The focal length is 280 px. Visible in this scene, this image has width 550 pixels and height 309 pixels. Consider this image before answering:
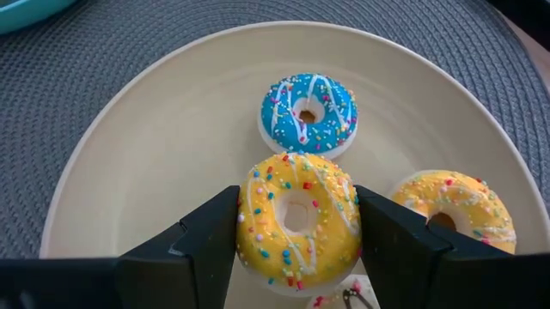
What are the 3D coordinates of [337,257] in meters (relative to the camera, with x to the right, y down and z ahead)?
(0.020, 0.033, 0.087)

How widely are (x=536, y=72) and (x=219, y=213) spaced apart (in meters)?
0.216

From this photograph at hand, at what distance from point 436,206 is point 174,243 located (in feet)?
0.354

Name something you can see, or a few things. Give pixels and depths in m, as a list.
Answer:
- blue donut [308,113]: 0.145 m
- yellow sprinkled donut [298,218]: 0.098 m

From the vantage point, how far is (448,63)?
0.589ft

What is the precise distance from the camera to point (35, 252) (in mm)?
136

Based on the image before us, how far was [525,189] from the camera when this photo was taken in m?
0.118

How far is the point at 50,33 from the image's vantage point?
7.67 inches

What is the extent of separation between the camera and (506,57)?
0.181 m

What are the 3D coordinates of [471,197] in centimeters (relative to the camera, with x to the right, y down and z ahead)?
(8.3, 1.9, 11.7)

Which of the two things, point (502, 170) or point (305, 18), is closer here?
point (502, 170)

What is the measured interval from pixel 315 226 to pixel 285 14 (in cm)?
16.2

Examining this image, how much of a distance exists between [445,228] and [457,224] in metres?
0.058

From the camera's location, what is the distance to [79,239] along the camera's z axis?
0.385ft

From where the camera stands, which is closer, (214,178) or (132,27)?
(214,178)

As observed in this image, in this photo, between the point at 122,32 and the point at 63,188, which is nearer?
the point at 63,188

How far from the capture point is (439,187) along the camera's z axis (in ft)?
0.393

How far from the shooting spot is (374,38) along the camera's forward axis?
0.149m
